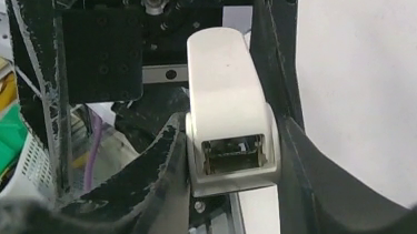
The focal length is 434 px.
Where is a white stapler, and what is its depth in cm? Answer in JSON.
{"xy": [222, 82], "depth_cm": 13.4}
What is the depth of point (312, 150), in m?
0.110
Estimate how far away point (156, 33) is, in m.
0.233
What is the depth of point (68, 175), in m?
0.156
